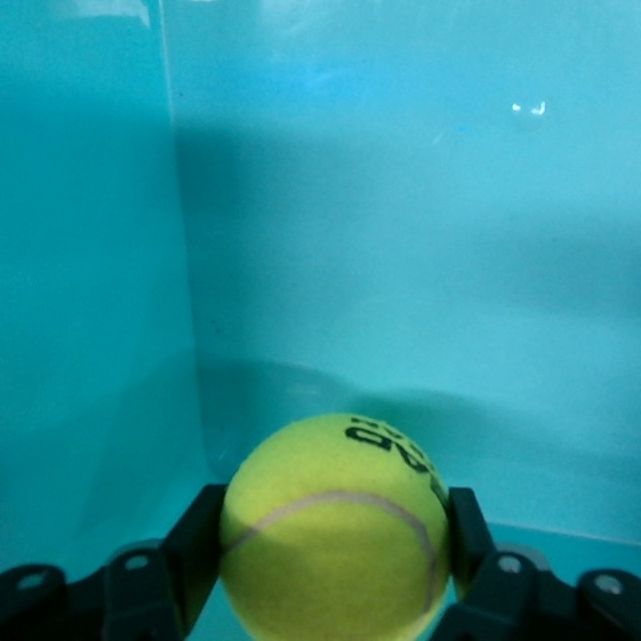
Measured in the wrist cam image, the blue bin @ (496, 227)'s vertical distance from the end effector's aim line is nine centimetres up.
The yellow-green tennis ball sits four centimetres from the gripper's fingertips.
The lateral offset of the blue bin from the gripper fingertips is five centimetres to the right.
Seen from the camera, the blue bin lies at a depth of sixteen centimetres.
